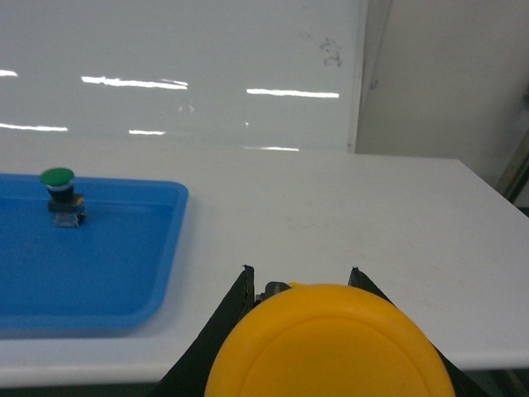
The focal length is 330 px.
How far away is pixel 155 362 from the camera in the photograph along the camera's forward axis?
31.8cm

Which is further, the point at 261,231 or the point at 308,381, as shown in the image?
the point at 261,231

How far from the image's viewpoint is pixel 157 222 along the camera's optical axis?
48.3cm

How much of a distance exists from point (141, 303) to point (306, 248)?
9.07 inches

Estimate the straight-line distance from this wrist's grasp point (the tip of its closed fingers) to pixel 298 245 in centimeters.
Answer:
38.4

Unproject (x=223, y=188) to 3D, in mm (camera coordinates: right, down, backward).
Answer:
(-86, -34, -583)

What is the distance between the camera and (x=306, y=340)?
65 millimetres

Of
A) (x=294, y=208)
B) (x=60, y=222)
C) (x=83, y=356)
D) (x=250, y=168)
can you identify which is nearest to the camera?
(x=83, y=356)

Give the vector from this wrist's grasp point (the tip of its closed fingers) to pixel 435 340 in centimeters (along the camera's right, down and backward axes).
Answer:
(17.6, 13.0, -27.7)

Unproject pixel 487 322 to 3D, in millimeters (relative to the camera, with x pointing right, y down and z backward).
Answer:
(264, 142, -408)

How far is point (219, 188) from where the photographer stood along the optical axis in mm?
582

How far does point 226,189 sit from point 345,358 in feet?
1.73

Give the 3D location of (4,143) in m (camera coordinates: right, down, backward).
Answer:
(-0.522, -0.126, -0.638)

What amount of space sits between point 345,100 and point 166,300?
58.0 centimetres

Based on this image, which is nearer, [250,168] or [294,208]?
[294,208]

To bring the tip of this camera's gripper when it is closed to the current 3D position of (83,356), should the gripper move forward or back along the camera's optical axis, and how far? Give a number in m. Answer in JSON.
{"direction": "forward", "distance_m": 0.217}

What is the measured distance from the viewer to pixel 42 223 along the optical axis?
1.476ft

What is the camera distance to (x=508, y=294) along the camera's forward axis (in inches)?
17.71

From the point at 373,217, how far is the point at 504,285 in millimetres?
205

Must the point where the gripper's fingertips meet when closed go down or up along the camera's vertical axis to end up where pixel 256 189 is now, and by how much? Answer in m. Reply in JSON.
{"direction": "up", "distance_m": 0.056}

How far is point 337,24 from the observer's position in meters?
0.71

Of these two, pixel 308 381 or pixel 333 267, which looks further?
pixel 333 267

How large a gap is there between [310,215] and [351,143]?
0.30 metres

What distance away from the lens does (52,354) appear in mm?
317

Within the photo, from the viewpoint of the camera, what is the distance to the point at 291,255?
46.6cm

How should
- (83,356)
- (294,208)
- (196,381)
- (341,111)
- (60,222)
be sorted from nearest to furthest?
(196,381) < (83,356) < (60,222) < (294,208) < (341,111)

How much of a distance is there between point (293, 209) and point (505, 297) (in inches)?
12.59
